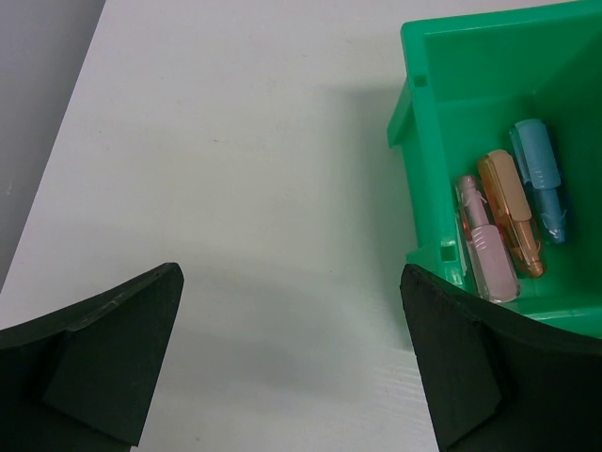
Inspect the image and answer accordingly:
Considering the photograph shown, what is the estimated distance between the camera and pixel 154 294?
0.125 meters

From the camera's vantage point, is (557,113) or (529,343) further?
(557,113)

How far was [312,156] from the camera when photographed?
265mm

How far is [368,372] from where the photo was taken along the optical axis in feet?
0.771

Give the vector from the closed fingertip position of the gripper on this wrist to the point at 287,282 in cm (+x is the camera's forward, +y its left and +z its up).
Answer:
(10.0, 0.5, -1.8)

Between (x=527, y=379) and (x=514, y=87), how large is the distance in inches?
9.61

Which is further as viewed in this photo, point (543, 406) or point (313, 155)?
point (313, 155)

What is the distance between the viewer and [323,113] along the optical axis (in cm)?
27.0

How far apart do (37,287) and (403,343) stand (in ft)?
0.848

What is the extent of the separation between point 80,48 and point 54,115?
68 mm

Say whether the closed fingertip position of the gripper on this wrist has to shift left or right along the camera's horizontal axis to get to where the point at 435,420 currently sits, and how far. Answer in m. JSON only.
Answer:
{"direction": "right", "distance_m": 0.046}

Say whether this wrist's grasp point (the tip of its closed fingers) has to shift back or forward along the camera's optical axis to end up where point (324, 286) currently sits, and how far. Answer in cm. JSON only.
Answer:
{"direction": "forward", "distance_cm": 9.8}

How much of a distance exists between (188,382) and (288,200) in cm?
14.0

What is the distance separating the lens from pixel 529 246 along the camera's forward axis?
0.225 meters

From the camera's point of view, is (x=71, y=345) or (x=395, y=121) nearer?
(x=71, y=345)

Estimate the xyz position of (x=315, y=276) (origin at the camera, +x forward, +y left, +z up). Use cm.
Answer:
(24.9, -0.8, -3.1)

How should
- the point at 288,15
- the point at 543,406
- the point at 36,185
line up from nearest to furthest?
the point at 543,406 → the point at 288,15 → the point at 36,185

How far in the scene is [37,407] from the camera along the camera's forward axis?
0.232 feet

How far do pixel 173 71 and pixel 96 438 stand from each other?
26.8cm

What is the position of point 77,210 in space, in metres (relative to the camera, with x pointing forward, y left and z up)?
(0.269, 0.167, 0.015)

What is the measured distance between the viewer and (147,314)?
0.391ft

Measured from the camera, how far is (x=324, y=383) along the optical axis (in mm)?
236

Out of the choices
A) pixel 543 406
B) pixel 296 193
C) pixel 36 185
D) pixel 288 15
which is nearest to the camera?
pixel 543 406

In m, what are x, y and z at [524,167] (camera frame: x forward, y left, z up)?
(0.241, -0.146, 0.042)

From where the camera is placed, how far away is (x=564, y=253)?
23.4 centimetres

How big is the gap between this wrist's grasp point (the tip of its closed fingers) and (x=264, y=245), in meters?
0.108

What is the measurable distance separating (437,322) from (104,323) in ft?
0.304
